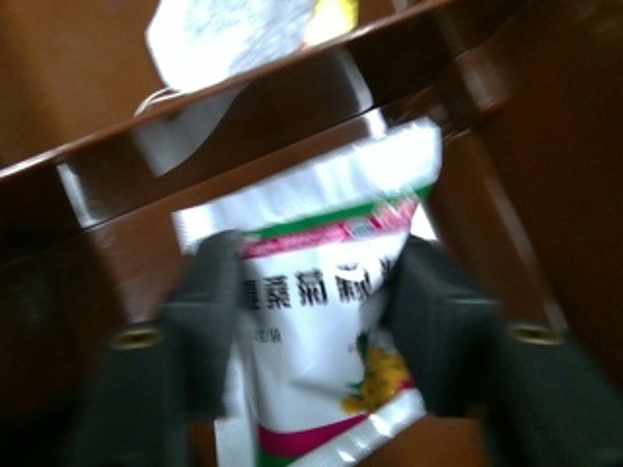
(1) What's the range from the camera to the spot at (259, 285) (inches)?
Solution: The z-distance from the camera to the spot at (259, 285) is 3.3 in.
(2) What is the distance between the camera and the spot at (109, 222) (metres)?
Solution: Relative to the camera, the spot at (109, 222) sits at a depth of 0.107 m.
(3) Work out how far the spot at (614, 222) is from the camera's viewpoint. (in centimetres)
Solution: Looking through the camera, the spot at (614, 222) is about 9.6 cm away.
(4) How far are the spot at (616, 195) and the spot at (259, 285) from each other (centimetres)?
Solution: The actual distance between the spot at (616, 195) and the spot at (259, 285) is close to 7.6 cm.
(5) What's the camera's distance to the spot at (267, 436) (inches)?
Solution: Measured from the camera, the spot at (267, 436) is 3.5 in away.
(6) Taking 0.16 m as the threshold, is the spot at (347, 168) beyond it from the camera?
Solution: No.
